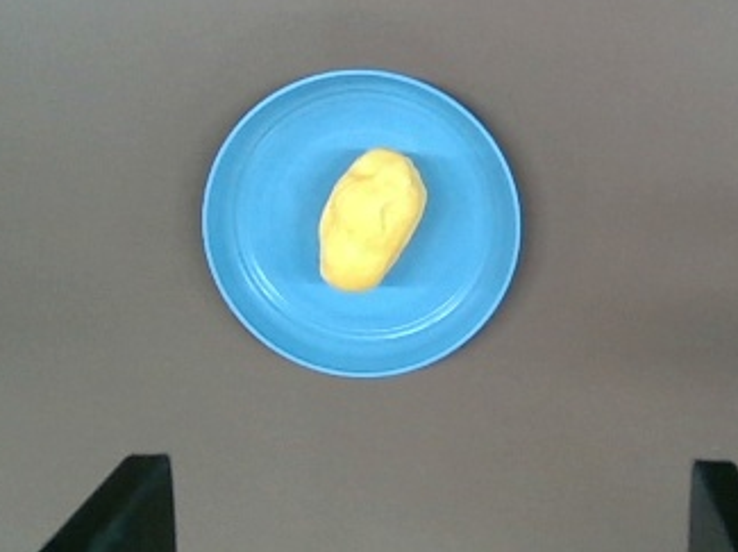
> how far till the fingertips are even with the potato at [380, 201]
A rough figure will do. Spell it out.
thirty-five centimetres
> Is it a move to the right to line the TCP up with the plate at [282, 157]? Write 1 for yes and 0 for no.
0
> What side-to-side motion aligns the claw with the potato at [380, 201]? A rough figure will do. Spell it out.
five centimetres left
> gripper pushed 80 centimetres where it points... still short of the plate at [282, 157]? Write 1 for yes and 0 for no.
0
